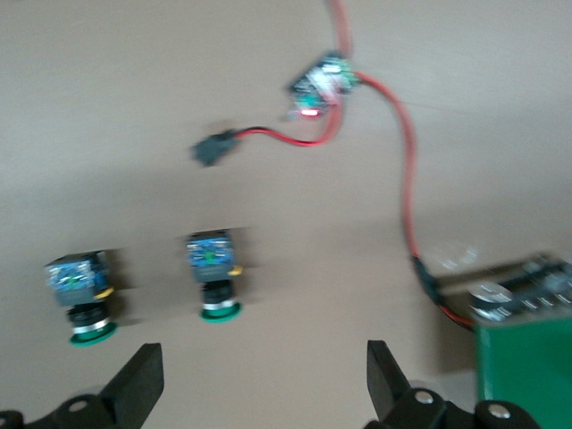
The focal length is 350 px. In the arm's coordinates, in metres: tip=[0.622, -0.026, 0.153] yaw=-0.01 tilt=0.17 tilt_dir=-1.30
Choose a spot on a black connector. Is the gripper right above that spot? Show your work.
Black connector: at (215, 147)
Where the gripper would land: (268, 241)
Error right in the picture ≈ -0.041 m
Error up in the picture ≈ 0.088 m
Picture right, in the arm's axes = (cos(yaw), sin(yaw)) = (cos(-0.01), sin(-0.01)) = (1.000, -0.010)
Picture up, in the arm's axes = (-sin(yaw), cos(yaw)) = (0.010, 1.000)
Move = error right × picture right + error up × picture up = -0.041 × (1.000, -0.010) + 0.088 × (0.010, 1.000) = (-0.040, 0.088) m
New position = tip + move = (0.622, -0.026) + (-0.040, 0.088) = (0.582, 0.062) m
Length of the move = √((-0.040)² + 0.088²) = 0.097 m
Lined up (within 0.02 m)? 0.097 ≥ 0.02, so no
